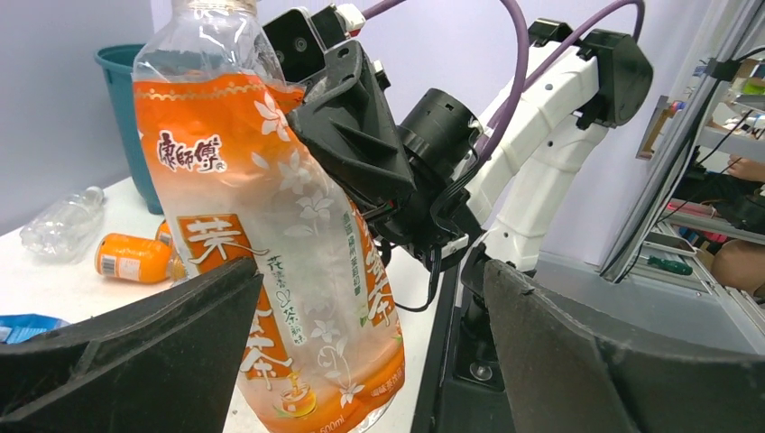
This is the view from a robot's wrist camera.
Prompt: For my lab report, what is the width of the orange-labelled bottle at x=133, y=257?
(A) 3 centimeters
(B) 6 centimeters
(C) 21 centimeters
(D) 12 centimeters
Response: B

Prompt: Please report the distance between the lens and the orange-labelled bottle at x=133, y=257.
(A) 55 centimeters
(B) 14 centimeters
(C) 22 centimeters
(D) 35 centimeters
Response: A

